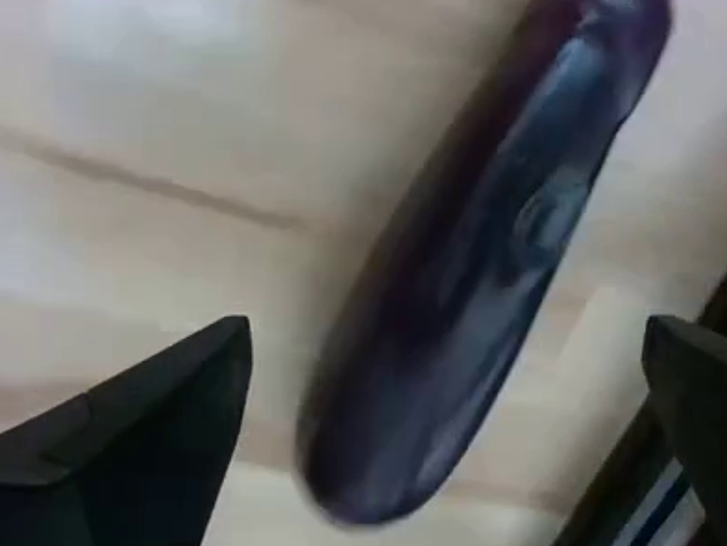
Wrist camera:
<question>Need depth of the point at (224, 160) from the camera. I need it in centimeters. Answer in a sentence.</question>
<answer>Measured from the camera, the point at (224, 160) is 14.4 cm away.</answer>
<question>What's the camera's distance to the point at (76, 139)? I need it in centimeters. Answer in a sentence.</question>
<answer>In camera coordinates, the point at (76, 139) has a depth of 13.9 cm.</answer>
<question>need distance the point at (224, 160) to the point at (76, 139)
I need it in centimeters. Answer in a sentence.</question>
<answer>A straight line from the point at (224, 160) to the point at (76, 139) would be 3.3 cm long.</answer>
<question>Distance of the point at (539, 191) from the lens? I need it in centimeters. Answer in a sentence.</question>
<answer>The point at (539, 191) appears at a camera distance of 12.3 cm.</answer>
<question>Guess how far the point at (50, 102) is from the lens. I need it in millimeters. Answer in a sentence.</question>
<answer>The camera sees the point at (50, 102) at a depth of 135 mm.</answer>
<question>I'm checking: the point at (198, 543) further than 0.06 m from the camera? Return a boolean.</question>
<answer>True</answer>
